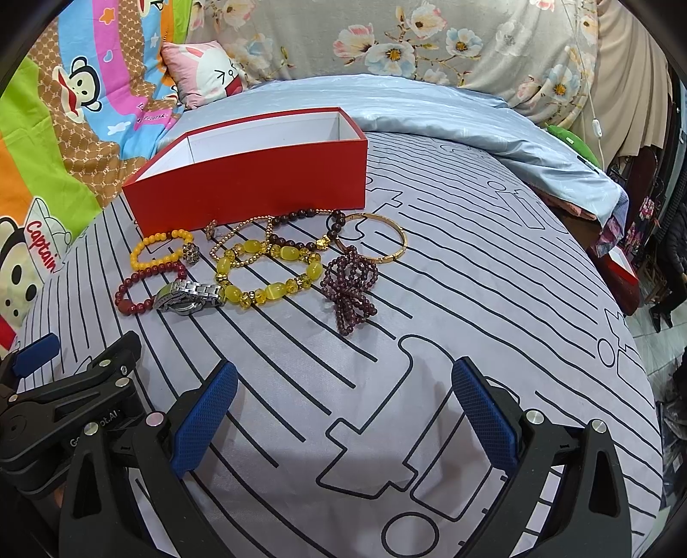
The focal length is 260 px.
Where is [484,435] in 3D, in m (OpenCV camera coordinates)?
(0.049, 0.052, 0.075)

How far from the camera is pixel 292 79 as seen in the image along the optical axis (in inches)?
36.34

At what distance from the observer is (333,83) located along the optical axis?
835mm

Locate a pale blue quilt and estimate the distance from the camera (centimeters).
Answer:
[430, 107], 53.5 centimeters

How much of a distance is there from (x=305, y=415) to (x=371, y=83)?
113.9cm

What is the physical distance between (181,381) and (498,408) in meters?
0.155

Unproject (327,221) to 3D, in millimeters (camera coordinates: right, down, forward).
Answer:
(-15, -58, 224)

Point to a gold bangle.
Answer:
(374,238)

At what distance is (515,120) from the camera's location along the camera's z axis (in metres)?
0.704

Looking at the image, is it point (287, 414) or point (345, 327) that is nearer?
point (287, 414)

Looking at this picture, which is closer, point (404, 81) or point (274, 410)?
point (274, 410)

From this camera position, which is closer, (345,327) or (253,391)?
(253,391)

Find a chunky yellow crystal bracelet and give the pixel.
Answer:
(271, 275)

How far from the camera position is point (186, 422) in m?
0.064

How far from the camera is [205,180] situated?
186 millimetres

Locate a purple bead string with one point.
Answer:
(350,290)

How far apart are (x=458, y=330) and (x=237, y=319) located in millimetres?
136

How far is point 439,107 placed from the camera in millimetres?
567

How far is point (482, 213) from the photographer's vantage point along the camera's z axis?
237mm

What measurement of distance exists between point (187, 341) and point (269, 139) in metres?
0.305

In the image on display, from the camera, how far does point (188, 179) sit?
0.597 feet
